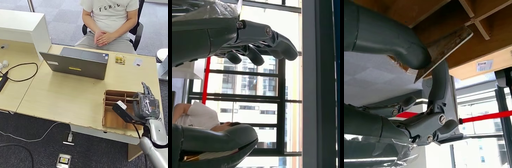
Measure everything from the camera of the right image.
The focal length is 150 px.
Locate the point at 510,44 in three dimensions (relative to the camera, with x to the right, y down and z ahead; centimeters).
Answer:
(7.1, -3.4, 12.8)

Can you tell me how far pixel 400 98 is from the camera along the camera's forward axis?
12.448 feet

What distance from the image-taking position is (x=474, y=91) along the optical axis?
3.522 meters

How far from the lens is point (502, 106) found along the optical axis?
10.872ft

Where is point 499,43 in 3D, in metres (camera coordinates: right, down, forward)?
(0.064, -0.036, 0.135)

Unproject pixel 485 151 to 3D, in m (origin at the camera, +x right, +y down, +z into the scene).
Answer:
(1.356, 1.596, 3.474)

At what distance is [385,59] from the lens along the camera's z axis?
201.7 cm

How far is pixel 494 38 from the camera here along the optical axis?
14.0cm

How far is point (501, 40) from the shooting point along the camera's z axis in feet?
0.442

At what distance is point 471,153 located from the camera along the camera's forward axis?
11.989 ft

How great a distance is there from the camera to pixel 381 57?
1957 mm

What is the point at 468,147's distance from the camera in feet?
12.227
